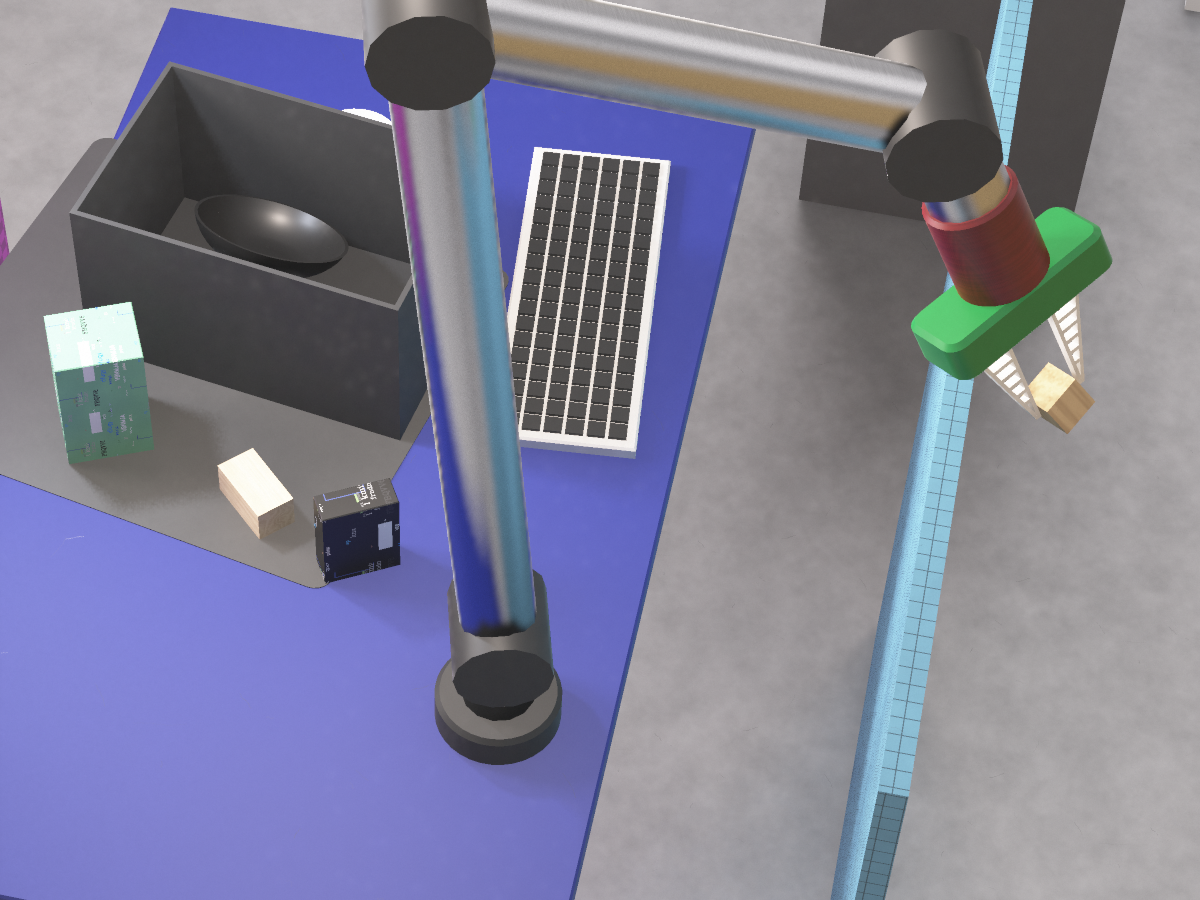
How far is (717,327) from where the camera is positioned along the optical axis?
12.285 ft

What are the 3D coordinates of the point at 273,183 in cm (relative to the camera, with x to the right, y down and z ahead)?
(-29.8, -24.3, 267.5)

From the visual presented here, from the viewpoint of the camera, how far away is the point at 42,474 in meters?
2.52

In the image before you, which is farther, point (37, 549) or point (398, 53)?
point (37, 549)

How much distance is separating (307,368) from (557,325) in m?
0.24

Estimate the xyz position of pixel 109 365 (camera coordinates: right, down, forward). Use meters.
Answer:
(-0.409, -0.070, 2.448)

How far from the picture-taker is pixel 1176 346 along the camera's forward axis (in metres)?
3.76

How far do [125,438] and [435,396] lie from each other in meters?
0.56

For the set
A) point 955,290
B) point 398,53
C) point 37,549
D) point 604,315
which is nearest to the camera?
point 398,53

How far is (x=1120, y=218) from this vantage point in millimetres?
3897

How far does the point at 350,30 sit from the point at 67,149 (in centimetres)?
43.8

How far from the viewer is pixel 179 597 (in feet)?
8.04

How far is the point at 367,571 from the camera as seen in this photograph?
8.103 ft

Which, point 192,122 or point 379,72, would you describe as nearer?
point 379,72

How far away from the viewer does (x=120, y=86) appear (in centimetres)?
397.4

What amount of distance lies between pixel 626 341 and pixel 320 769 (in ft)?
1.69

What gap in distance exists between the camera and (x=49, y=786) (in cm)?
232.8
